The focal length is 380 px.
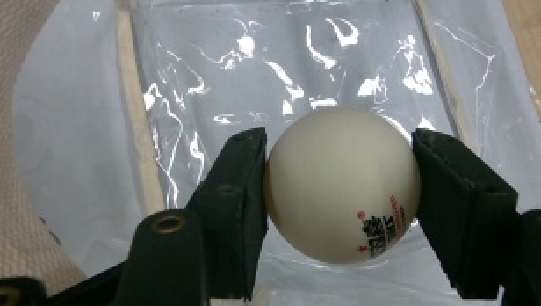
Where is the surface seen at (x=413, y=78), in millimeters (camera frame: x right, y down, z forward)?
(119, -62, 305)

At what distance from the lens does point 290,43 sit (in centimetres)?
29.3

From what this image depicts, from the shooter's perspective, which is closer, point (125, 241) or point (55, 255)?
point (55, 255)

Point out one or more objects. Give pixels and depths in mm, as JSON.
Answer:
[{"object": "white ball", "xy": [341, 185], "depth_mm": 69}]

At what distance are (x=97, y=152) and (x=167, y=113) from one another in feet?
0.162

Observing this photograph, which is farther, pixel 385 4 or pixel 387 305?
pixel 385 4

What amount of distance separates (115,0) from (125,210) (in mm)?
138

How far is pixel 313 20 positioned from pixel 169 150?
0.151 meters

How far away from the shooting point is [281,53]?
290 millimetres

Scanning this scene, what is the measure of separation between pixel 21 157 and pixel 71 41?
0.081 m

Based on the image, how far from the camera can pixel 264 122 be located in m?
0.277

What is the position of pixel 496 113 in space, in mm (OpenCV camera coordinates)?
(198, -34, 314)

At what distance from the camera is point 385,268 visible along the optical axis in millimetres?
269

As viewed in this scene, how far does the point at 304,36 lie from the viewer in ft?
0.974

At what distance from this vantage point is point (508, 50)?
0.333 metres

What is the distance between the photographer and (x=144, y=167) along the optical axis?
252mm

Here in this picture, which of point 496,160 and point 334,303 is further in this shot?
point 496,160

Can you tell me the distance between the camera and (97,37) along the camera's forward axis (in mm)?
268
